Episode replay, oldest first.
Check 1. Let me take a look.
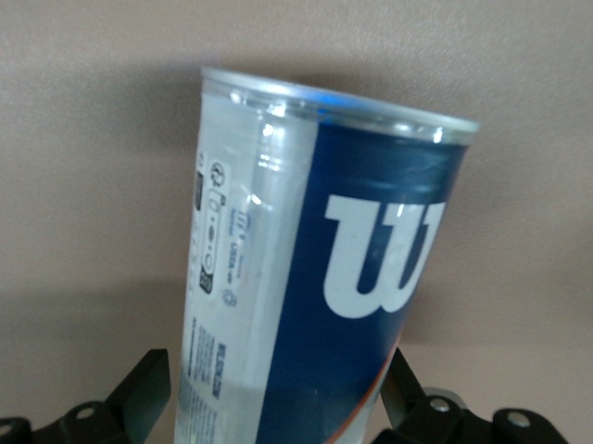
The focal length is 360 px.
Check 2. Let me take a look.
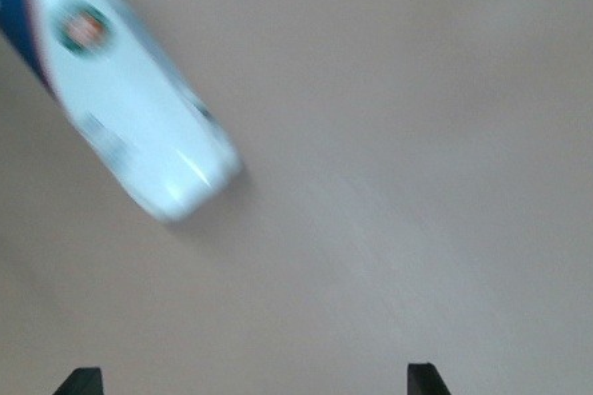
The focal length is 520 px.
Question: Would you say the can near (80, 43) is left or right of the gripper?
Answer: left

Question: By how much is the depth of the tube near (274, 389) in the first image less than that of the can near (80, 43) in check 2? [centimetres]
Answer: 18.8

